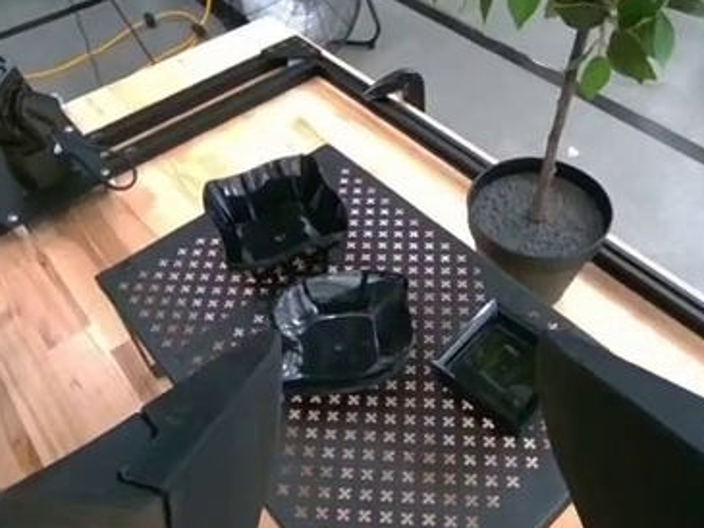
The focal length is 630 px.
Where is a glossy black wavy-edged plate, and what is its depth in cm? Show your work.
Position in the image: (276, 211)
Endpoints: (219, 232), (335, 191)
Apparent span = √((335 - 219)² + (232 - 191)²) = 123 px
Physical span ≈ 8.8 cm
Depth = focal length · physical span / apparent span = 630 · 8.8 / 123 = 45.1 cm
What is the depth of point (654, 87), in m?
2.191
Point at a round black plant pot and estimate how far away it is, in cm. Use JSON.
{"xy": [546, 274], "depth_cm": 51.0}
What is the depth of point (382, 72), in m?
2.338
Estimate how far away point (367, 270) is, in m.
0.401
